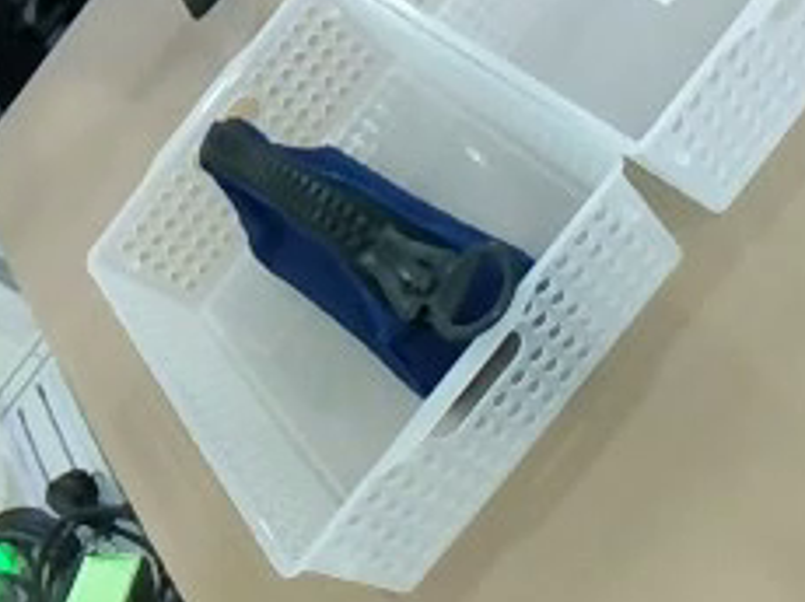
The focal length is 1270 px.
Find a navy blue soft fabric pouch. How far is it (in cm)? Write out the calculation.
Location: (334, 225)
Edge pixels: (313, 301), (383, 176)
Size in the image = sqrt((383 - 313)^2 + (301 - 176)^2) = 143 px
Physical size: about 7.4 cm
Distance from the camera = focal length * physical size / size in the image = 1270 * 7.4 / 143 = 65.7 cm
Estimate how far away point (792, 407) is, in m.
0.471
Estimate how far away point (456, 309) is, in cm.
56.8
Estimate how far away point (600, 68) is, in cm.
62.5
